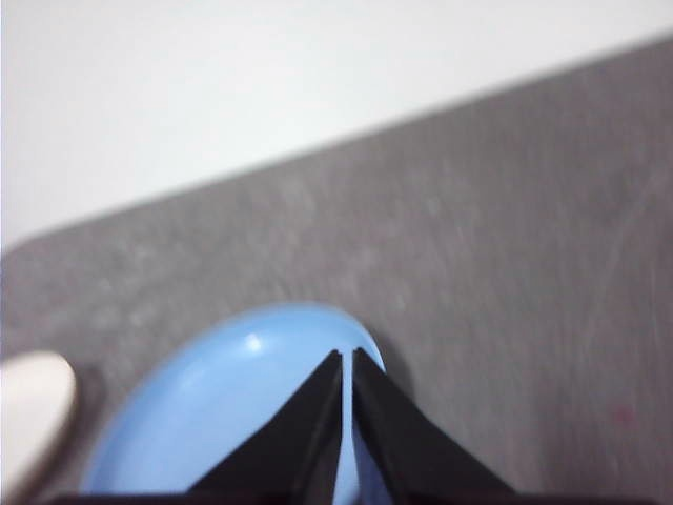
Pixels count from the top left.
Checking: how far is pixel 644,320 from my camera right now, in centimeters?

approximately 25.9cm

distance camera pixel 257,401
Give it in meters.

approximately 0.310m

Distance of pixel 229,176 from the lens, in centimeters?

approximately 73.3cm

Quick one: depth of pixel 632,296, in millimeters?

approximately 275mm

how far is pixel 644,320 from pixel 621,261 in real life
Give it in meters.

approximately 0.052m

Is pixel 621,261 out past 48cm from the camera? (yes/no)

no

